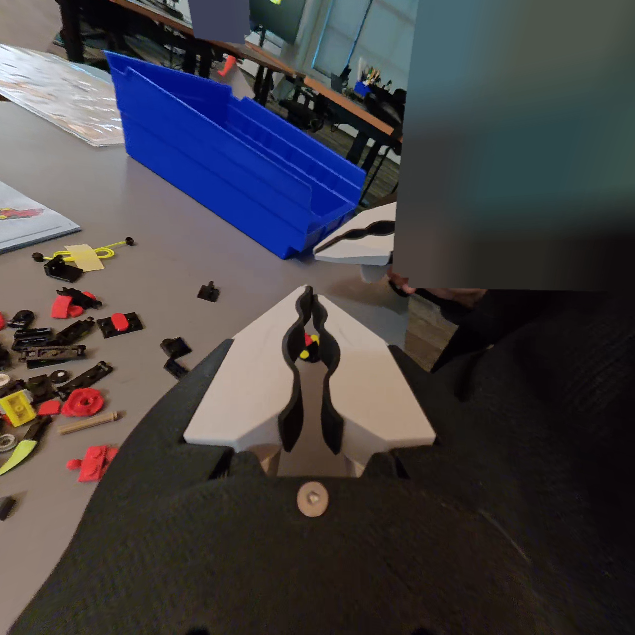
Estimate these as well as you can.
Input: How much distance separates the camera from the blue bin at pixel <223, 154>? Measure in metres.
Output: Around 0.297 metres.
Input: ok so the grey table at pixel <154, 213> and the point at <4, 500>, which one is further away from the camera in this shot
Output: The grey table at pixel <154, 213>.
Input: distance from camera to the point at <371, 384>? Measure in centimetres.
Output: Around 7.9 centimetres.
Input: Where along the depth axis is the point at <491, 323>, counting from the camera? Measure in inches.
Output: Around 12.2 inches.
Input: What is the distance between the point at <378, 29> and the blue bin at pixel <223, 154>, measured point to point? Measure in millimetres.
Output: Around 7018 millimetres.
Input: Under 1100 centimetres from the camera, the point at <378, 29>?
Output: Yes.
